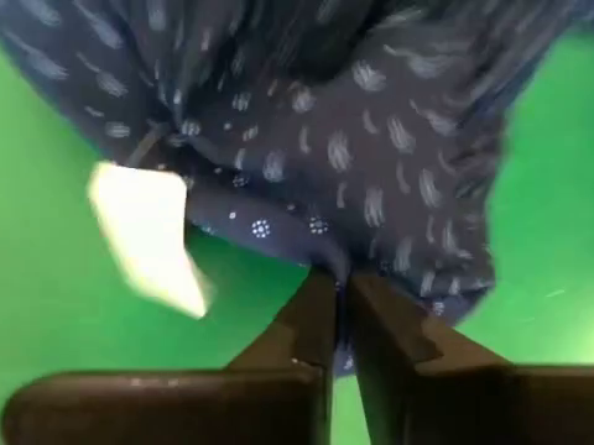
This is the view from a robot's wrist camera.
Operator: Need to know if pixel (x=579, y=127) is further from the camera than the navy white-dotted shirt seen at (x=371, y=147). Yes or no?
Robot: Yes.
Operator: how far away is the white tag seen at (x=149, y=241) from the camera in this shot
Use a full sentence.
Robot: From where the picture was taken, the white tag seen at (x=149, y=241) is about 14.0 cm away.
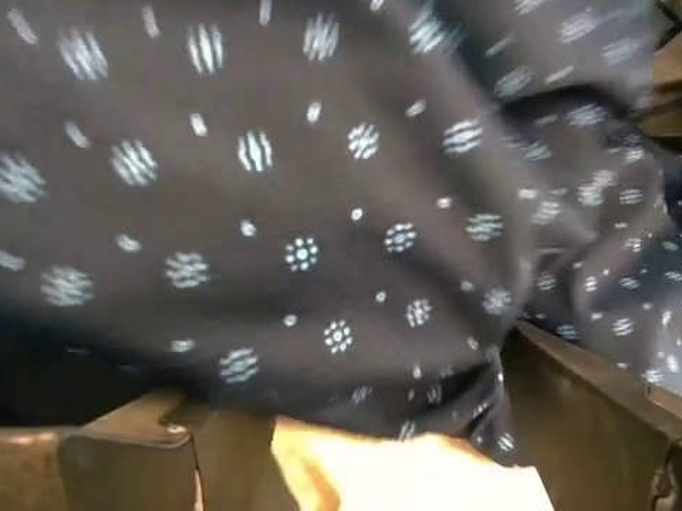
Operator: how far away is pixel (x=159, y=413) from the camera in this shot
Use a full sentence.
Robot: From where the picture was taken, pixel (x=159, y=413) is about 6.2 cm away.
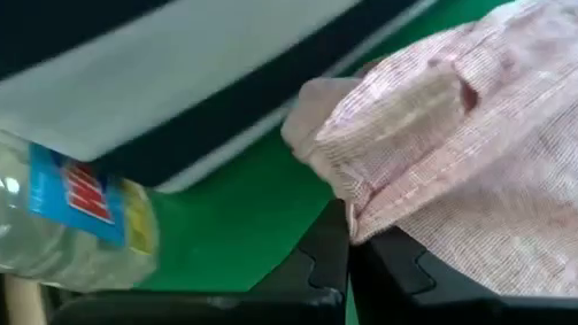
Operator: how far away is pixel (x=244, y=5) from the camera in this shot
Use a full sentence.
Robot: From where the picture was taken, pixel (x=244, y=5) is about 15.1 cm away.
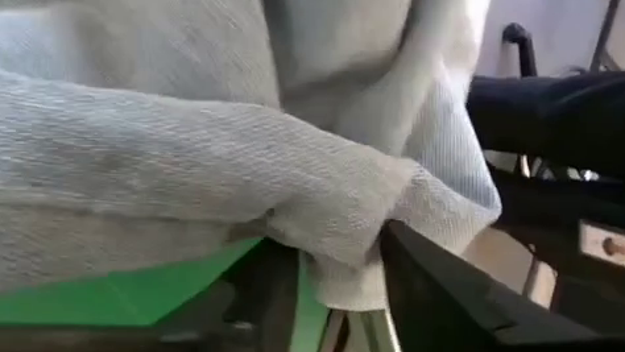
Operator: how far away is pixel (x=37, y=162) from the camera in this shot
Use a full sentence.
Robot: From where the picture was taken, pixel (x=37, y=162) is about 7.4 cm away.
